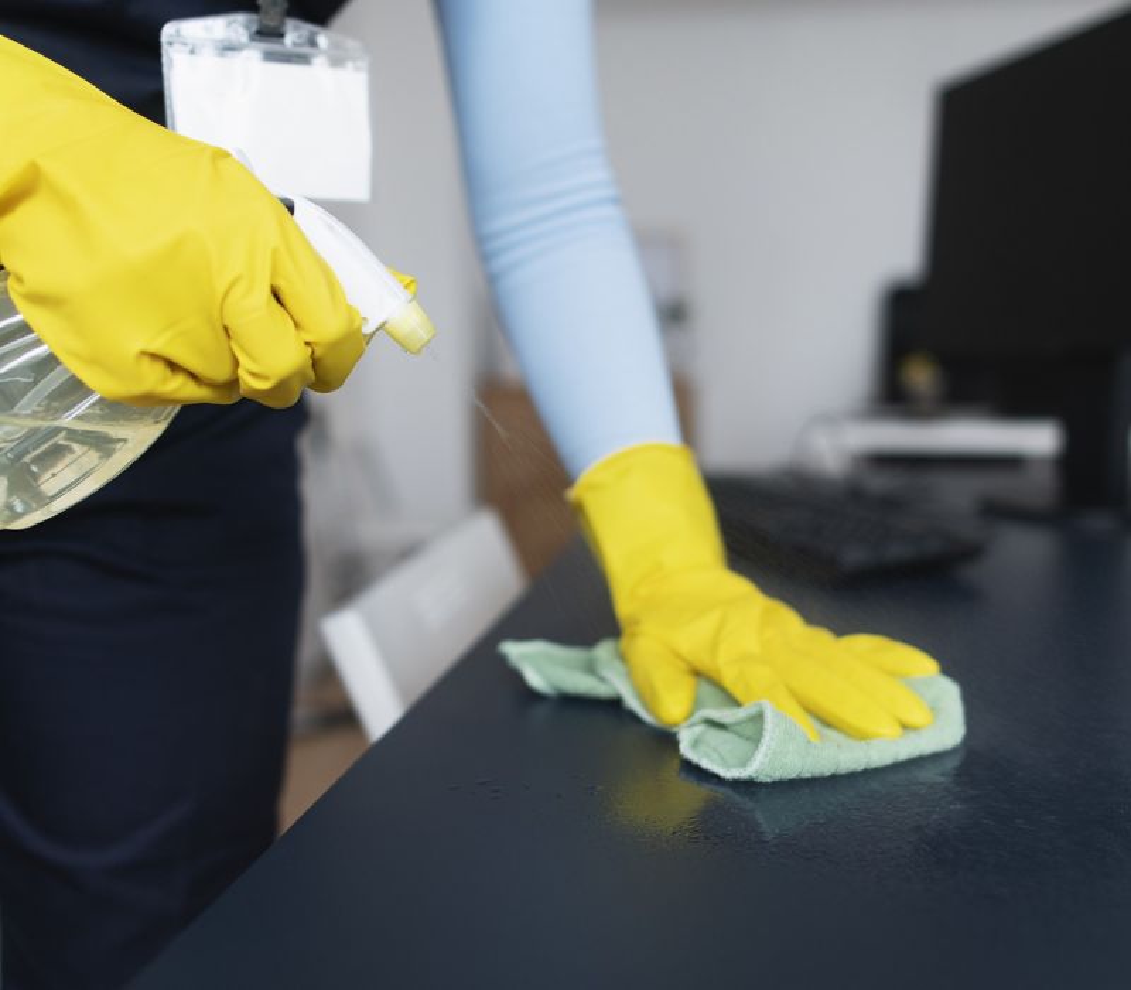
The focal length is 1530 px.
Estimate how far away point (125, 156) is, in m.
0.856
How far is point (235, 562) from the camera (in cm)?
120.6
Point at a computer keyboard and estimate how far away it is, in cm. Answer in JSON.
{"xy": [836, 528], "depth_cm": 145.5}
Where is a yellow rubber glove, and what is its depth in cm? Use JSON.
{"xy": [725, 611], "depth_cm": 104.5}
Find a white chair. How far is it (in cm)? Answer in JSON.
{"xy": [422, 620], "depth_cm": 138.8}
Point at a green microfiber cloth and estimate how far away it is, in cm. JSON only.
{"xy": [737, 724], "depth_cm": 93.5}
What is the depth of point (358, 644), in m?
1.201
